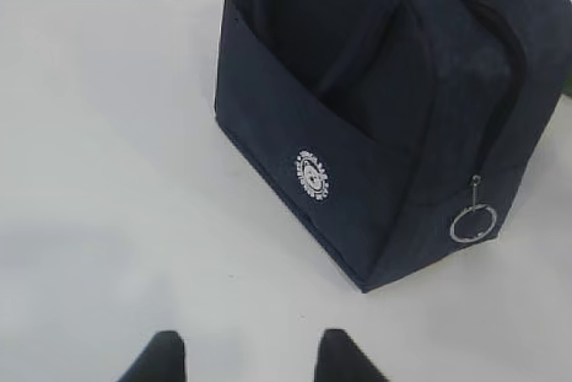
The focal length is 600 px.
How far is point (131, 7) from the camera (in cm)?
62.5
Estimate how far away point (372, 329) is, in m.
0.384
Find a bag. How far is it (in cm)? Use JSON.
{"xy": [386, 101], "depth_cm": 31.2}
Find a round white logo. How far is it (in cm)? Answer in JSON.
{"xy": [312, 177], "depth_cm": 38.9}
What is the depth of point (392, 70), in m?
0.302
